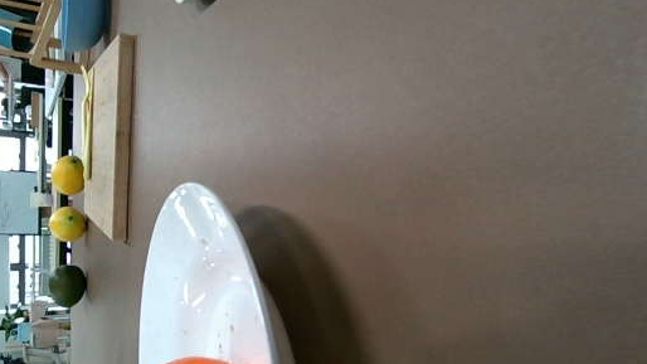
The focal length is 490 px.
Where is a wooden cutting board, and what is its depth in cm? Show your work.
Location: (105, 188)
Edge pixels: (104, 233), (113, 40)
Size in the image = √((113 − 104)² + (233 − 40)²) = 193 px
Actual size ≈ 23.5 cm
Depth = focal length × actual size / size in the image = 490 × 23.5 / 193 = 59.7 cm
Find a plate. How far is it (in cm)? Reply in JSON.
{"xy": [205, 302], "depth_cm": 29.2}
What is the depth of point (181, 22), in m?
0.39
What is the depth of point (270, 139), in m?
0.25
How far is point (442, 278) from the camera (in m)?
0.14
